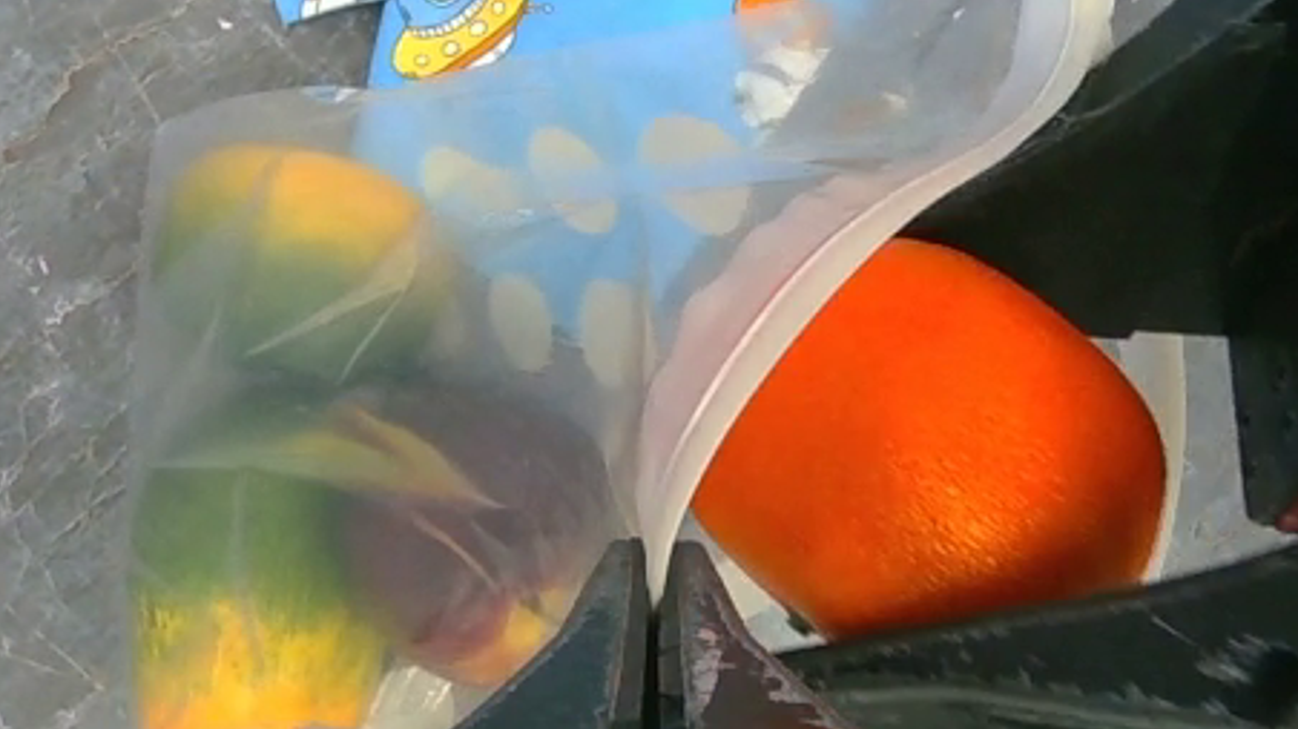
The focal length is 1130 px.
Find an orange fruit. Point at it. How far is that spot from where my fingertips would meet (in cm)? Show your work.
Where the fingertips would meet: pixel (654, 559), depth ≈ 14.9 cm
Orange fruit: pixel (946, 457), depth ≈ 14.5 cm
Ahead = object depth − fingertip depth = 14.5 − 14.9 = -0.4 cm
Right of the fingertips ≈ 3.8 cm
Down from the fingertips ≈ -1.4 cm
Distance = √(ahead² + right² + down²) = √((-0.4)² + 3.8² + (-1.4)²) = 4.1 cm
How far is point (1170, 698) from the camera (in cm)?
11.4
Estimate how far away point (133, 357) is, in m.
0.337
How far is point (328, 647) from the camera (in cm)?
29.8
